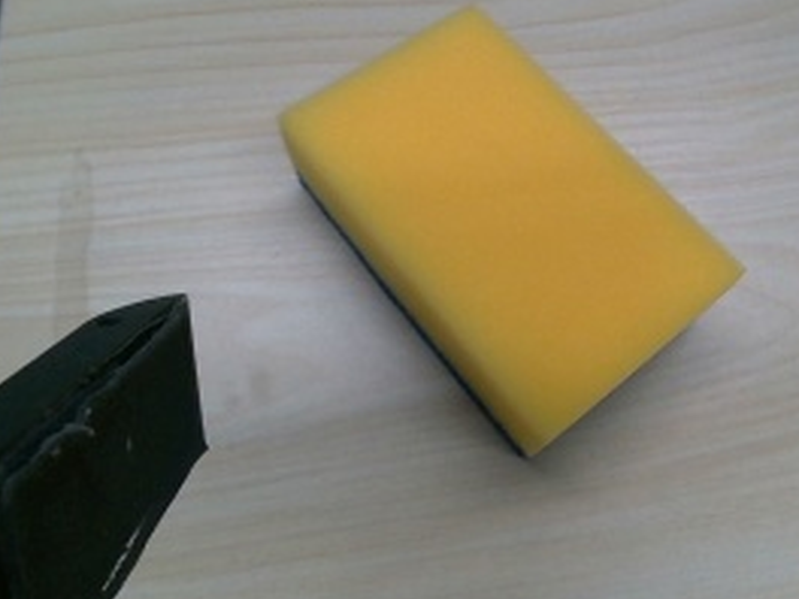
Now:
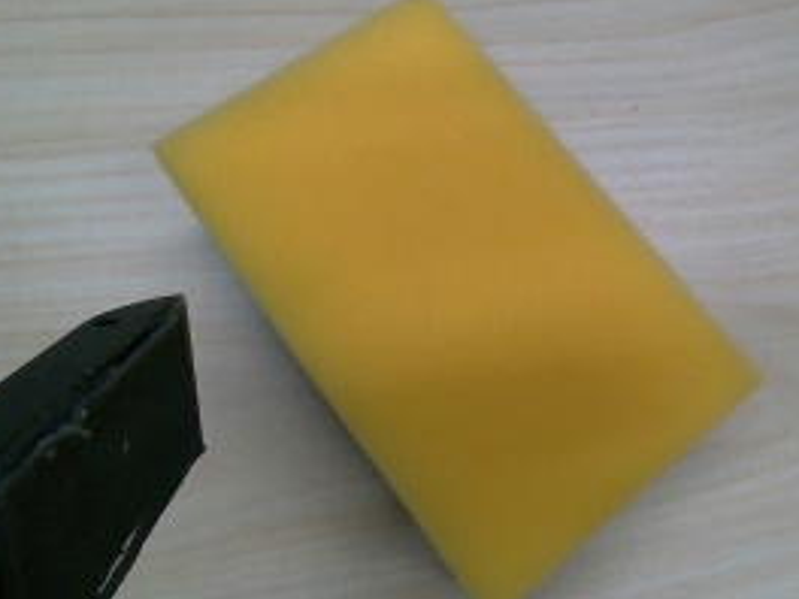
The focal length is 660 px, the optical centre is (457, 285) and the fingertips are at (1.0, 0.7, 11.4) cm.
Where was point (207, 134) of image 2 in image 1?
[316, 105]
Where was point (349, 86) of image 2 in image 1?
[421, 71]
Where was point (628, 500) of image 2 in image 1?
[645, 355]
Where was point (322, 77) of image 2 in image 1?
[400, 65]
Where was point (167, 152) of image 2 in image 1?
[286, 118]
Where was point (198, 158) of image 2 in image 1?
[309, 122]
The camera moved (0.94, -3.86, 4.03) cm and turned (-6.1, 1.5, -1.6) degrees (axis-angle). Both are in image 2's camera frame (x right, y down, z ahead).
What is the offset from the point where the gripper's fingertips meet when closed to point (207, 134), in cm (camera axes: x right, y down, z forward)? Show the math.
Same point in image 1: (316, 105)
Lens distortion: small
Without the rotation = (316, 105) rotated by (6.1, -1.5, 1.6) degrees = (299, 21)
Shift in y = 21 - 134 = -113 px
Pixels from centre = 21 - 285 = -264 px
Depth = (focal length · move down - pixels from centre · move ahead) / shift = (660 · (-3.86) - (-264) · 4.03) / (-113) = (-2547.6 - (-1063.92)) / (-113) = -1483.68 / (-113) = 13.1 cm
Right of the camera = (x - centre x) · depth / focal length = (207 - 457) · 13.1 / 660 = -5.0 cm
Down from the camera = (y - centre y) · depth / focal length = (134 - 285) · 13.1 / 660 = -3.0 cm
Offset = (right, down, depth) - fingertips = (-5.0, -3.0, 13.1) - (1.0, 0.7, 11.4) = (-6.0, -3.7, 1.7) cm
Would the fingertips close on that exact spot? no
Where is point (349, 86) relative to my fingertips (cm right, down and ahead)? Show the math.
Same point in image 1: (421, 71)
Lens distortion: small
Without the rotation = (421, 71) rotated by (6.1, -1.5, 1.6) degrees = (409, -11)
Shift in y = -11 - 86 = -97 px
Pixels from centre = -11 - 285 = -296 px
Depth = (focal length · move down - pixels from centre · move ahead) / shift = (660 · (-3.86) - (-296) · 4.03) / (-97) = (-2547.6 - (-1192.88)) / (-97) = -1354.72 / (-97) = 14.0 cm
Right of the camera = (x - centre x) · depth / focal length = (349 - 457) · 14.0 / 660 = -2.3 cm
Down from the camera = (y - centre y) · depth / focal length = (86 - 285) · 14.0 / 660 = -4.2 cm
Offset = (right, down, depth) - fingertips = (-2.3, -4.2, 14.0) - (1.0, 0.7, 11.4) = (-3.3, -4.9, 2.6) cm
Would the fingertips close on that exact spot? no
